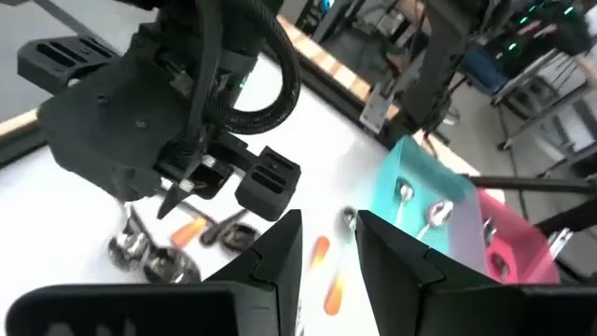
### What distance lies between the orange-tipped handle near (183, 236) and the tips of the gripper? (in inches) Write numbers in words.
ten inches

